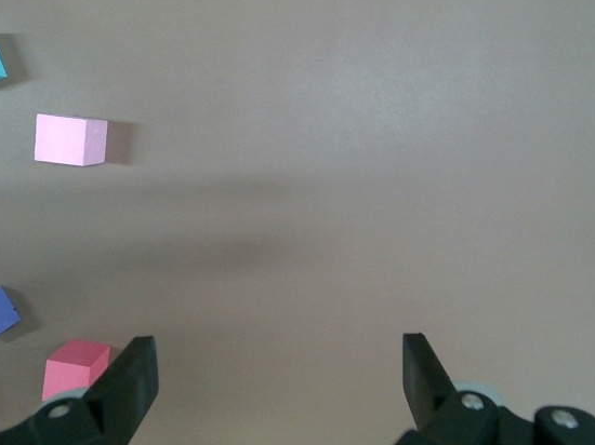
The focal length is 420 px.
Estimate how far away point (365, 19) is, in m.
0.555
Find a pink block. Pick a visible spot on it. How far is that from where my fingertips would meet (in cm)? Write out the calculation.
Where the fingertips would meet: pixel (281, 339), depth ≈ 16.4 cm
Pink block: pixel (74, 142), depth ≈ 51.4 cm
Ahead = object depth - fingertip depth = 51.4 - 16.4 = 35.0 cm
Right of the fingertips ≈ -27.9 cm
Down from the fingertips ≈ -11.6 cm
Total distance = sqrt(ahead^2 + right^2 + down^2) = sqrt(35.0^2 + (-27.9)^2 + (-11.6)^2) = 46.2 cm
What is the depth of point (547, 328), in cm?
61.1
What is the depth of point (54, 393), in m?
0.570
